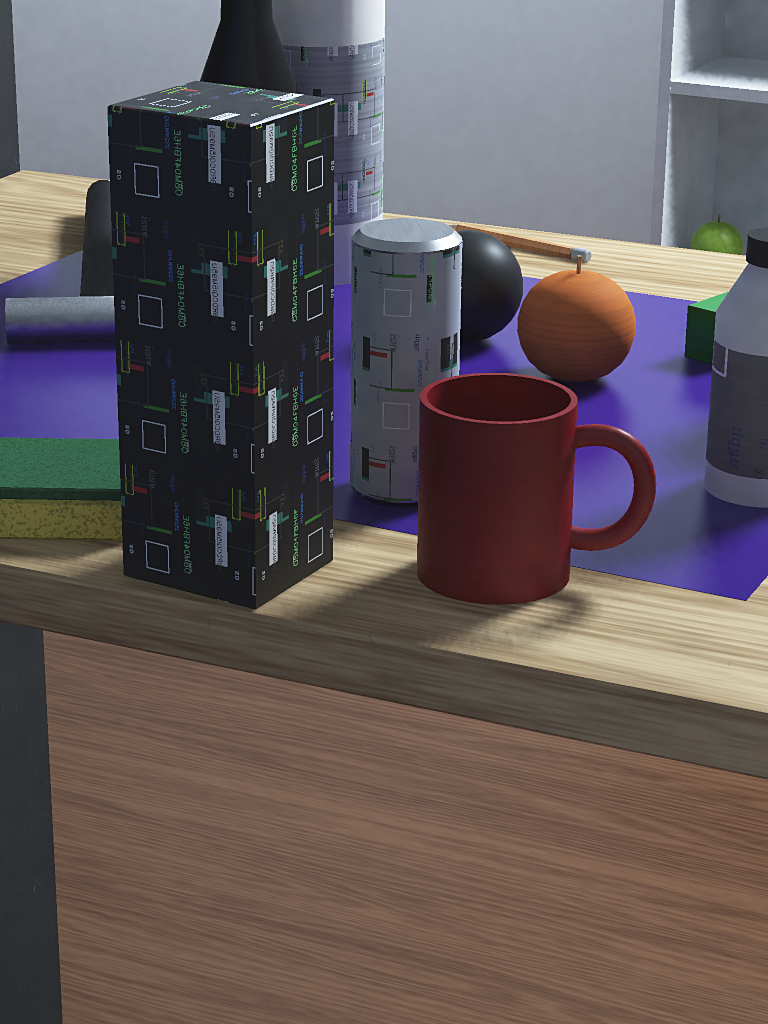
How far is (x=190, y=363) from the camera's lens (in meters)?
0.963

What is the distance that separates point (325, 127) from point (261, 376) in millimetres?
110

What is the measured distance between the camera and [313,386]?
0.994 metres

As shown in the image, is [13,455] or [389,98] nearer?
[13,455]

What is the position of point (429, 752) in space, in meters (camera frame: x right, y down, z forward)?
(0.053, 0.283, 2.641)

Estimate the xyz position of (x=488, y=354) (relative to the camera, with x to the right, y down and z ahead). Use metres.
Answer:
(0.062, -0.093, 1.334)

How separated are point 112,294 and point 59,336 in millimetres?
47

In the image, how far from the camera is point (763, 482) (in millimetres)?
1104

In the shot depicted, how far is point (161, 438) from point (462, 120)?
10.764 feet

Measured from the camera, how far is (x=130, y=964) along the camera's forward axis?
222.1cm

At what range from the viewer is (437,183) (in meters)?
4.211

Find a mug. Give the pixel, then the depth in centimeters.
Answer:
[510, 487], 97.6 centimeters

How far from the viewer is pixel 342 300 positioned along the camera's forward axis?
4.709ft

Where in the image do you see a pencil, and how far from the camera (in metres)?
[531,243], 1.548 metres

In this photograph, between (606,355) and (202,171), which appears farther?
(606,355)

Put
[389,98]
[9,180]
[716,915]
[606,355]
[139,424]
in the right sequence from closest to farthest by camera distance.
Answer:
[139,424]
[606,355]
[9,180]
[716,915]
[389,98]

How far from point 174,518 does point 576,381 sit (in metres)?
0.357

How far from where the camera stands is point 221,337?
0.951 m

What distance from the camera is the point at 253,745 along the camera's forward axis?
8.702ft
